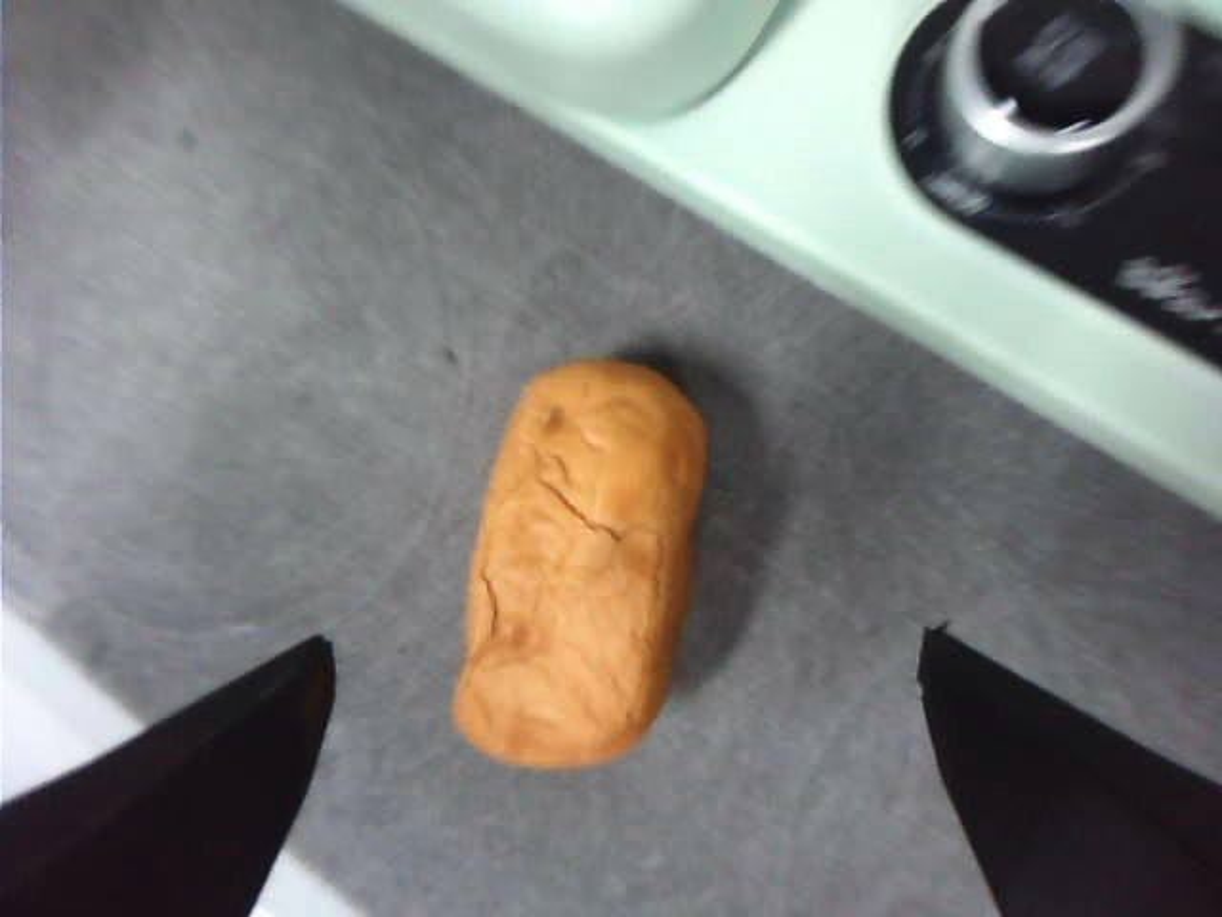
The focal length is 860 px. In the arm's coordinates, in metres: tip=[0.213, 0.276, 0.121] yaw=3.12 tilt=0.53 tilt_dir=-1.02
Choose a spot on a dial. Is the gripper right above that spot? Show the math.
Dial: pixel (1045, 77)
Going straight down, the gripper lands at: (744, 602)
Gap right in the image ≈ 0.059 m
Gap up in the image ≈ 0.091 m
Image right, in the arm's axes = (cos(yaw), sin(yaw)) = (cos(3.12), sin(3.12)) = (-1.000, 0.022)
Image up, in the arm's axes = (-sin(yaw), cos(yaw)) = (-0.022, -1.000)
Move = gap right × image right + gap up × image up = 0.059 × (-1.000, 0.022) + 0.091 × (-0.022, -1.000) = (-0.061, -0.090) m
Goal = tip + move = (0.213, 0.276) + (-0.061, -0.090) = (0.152, 0.186) m
Length of the move = √((-0.061)² + (-0.090)²) = 0.109 m
Lined up (within 0.02 m)? 0.109 ≥ 0.02, so no
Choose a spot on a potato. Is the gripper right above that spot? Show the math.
Potato: pixel (583, 558)
Going straight down, the gripper lands at: (744, 602)
Gap right in the image ≈ -0.025 m
Gap up in the image ≈ 0.012 m
Image right, in the arm's axes = (cos(yaw), sin(yaw)) = (cos(3.12), sin(3.12)) = (-1.000, 0.022)
Image up, in the arm's axes = (-sin(yaw), cos(yaw)) = (-0.022, -1.000)
Move = gap right × image right + gap up × image up = -0.025 × (-1.000, 0.022) + 0.012 × (-0.022, -1.000) = (0.025, -0.013) m
Goal = tip + move = (0.213, 0.276) + (0.025, -0.013) = (0.238, 0.263) m
Length of the move = √(0.025² + (-0.013)²) = 0.028 m
Lined up (within 0.02 m)? 0.028 ≥ 0.02, so no
